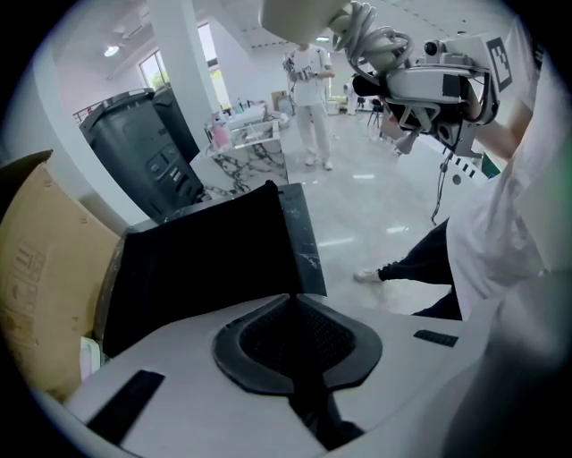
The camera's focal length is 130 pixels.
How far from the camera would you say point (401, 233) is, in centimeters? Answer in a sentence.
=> It's 108.8 centimetres away.
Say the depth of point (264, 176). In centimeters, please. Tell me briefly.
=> 66.0 centimetres from the camera.
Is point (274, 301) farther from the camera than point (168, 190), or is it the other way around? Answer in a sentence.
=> It would be point (168, 190).
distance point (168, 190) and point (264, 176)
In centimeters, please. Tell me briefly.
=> roughly 64.4 centimetres
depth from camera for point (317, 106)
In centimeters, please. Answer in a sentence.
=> It's about 128.1 centimetres away.
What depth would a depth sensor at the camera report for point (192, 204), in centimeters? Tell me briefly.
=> Estimated at 88.1 centimetres.
